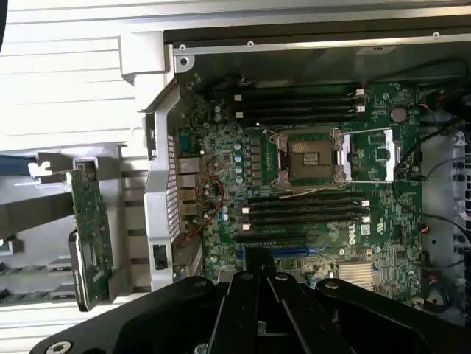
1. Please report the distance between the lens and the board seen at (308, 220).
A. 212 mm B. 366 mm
B.
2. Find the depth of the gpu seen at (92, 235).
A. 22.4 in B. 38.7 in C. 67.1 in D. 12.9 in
D.
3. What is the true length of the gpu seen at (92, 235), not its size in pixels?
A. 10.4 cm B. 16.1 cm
B.
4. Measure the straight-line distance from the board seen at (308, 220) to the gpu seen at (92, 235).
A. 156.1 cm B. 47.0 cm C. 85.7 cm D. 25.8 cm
D.
